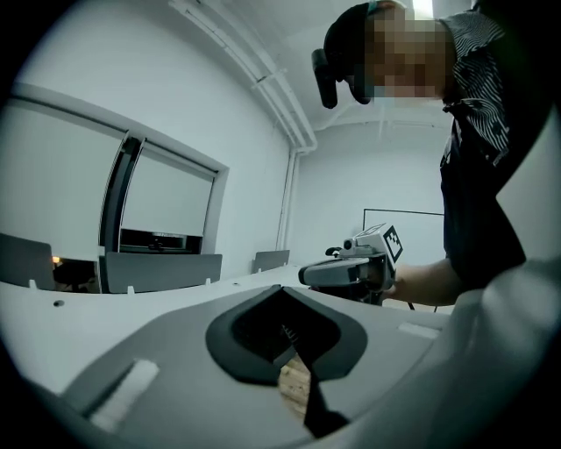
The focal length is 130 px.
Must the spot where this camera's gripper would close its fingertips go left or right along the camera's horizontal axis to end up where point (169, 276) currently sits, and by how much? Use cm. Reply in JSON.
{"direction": "left", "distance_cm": 74.2}

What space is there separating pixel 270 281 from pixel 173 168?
1.378 m

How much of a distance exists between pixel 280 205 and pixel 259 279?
1155 mm

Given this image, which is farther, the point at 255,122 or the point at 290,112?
the point at 290,112

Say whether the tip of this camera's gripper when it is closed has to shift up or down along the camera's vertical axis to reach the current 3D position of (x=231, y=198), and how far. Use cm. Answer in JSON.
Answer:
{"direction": "up", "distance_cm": 28.4}

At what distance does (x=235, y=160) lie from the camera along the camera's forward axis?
1.226 metres

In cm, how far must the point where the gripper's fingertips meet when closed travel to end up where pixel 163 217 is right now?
118.6

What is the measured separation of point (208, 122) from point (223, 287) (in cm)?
141.3

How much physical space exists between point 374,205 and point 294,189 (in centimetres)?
134.0

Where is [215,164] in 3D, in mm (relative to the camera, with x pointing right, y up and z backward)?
(-593, 535, -1090)

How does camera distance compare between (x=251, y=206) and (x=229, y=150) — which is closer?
(x=229, y=150)

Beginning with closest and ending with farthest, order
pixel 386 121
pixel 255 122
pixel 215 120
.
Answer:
pixel 215 120 → pixel 255 122 → pixel 386 121

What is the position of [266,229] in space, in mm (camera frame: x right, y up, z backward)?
(-182, -95, -1768)

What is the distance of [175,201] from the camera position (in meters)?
0.921

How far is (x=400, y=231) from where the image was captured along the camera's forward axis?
137.8cm

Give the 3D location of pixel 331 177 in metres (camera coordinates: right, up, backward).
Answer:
(0.892, 0.765, -2.101)

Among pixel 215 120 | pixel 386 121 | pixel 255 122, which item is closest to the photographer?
pixel 215 120

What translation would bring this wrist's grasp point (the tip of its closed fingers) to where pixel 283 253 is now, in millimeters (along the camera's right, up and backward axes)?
(53, -423, -1839)

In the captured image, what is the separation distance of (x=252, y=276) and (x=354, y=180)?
206.0 centimetres

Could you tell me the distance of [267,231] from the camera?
1.807m

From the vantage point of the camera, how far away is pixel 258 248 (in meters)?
1.646

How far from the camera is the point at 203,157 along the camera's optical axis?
0.968m

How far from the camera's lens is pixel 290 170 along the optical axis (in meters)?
2.190

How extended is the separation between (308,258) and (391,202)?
1.573 metres

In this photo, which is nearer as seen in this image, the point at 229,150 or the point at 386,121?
the point at 229,150

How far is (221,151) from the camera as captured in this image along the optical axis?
1.071 metres

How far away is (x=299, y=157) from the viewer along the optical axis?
7.767ft
